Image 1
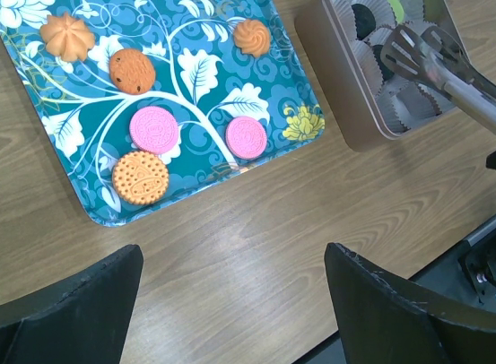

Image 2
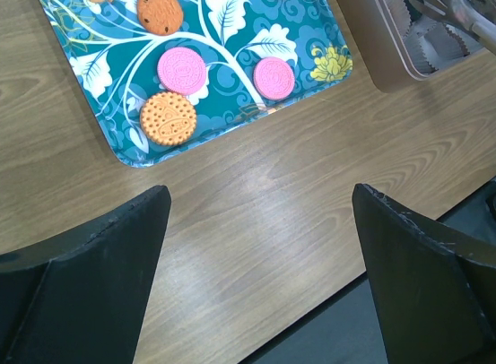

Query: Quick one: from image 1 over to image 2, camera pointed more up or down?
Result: down
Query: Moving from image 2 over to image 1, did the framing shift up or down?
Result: up
